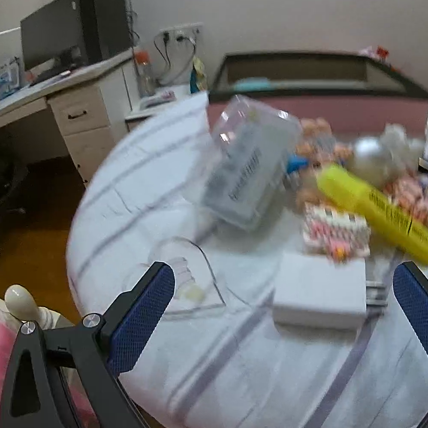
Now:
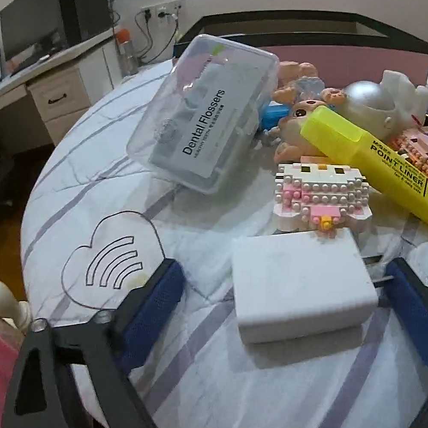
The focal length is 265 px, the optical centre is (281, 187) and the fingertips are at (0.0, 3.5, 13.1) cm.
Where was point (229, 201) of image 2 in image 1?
[262, 234]
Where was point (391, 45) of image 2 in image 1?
[394, 96]
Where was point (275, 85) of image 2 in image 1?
[297, 142]
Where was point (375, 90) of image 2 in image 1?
[376, 147]
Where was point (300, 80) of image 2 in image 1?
[316, 135]
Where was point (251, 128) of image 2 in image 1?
[279, 179]
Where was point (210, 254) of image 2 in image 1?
[249, 273]
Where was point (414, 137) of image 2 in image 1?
[406, 184]
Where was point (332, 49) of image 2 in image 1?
[343, 102]
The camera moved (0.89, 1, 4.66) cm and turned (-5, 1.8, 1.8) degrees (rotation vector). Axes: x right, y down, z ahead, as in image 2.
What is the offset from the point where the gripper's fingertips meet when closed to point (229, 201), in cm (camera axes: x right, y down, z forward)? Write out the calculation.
Match in image 1: (262, 234)
Lens distortion: small
Without the rotation = (262, 234) rotated by (5, -1.8, -1.8) degrees = (255, 211)
Shift in x = 255 - 229 = 26 px
Pixels from centre = 255 - 281 = -26 px
Depth = (focal length · move right - pixels from centre · move ahead) / shift = (265 · 0.89 - (-26) · 4.66) / 26 = (235.85 - (-121.16)) / 26 = 357.01 / 26 = 13.7 cm
Right of the camera = (x - centre x) · depth / focal length = (229 - 281) · 13.7 / 265 = -2.7 cm
Down from the camera = (y - centre y) · depth / focal length = (201 - 187) · 13.7 / 265 = 0.7 cm
From the fingertips = (right, down, depth) - fingertips = (-2.7, 0.7, 13.7) - (0.0, 3.5, 13.1) = (-2.7, -2.8, 0.6) cm
If I closed now, would that point be between the fingertips? no
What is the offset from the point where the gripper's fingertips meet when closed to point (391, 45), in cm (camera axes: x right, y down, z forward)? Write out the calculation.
Match in image 1: (394, 96)
Lens distortion: too large to triangulate
Depth ≈ 23.2 cm
Right of the camera ≈ 11.6 cm
Down from the camera ≈ -14.9 cm
From the fingertips = (right, down, depth) - fingertips = (11.6, -14.9, 23.2) - (0.0, 3.5, 13.1) = (11.6, -18.4, 10.1) cm
If I closed now, would that point be between the fingertips? no
